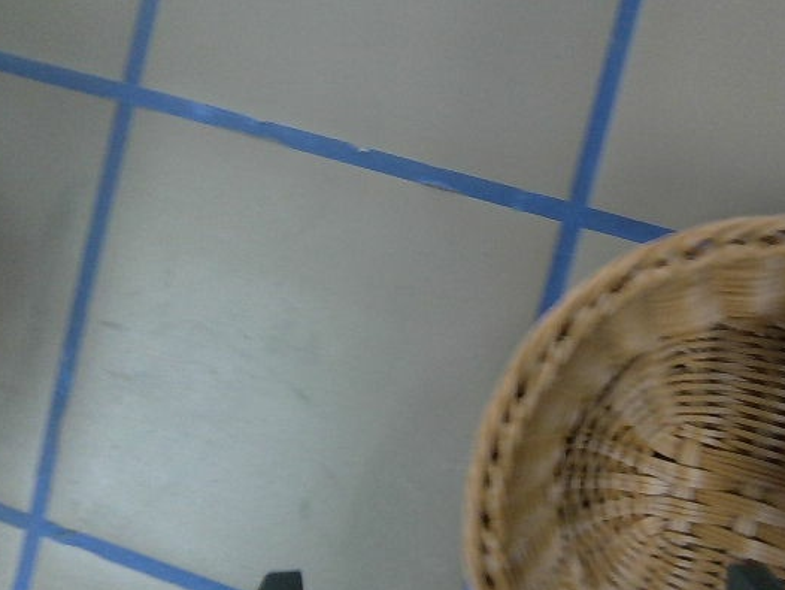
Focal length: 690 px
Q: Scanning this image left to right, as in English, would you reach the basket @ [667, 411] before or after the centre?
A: After.
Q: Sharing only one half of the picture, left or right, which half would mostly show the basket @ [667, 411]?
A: Right.
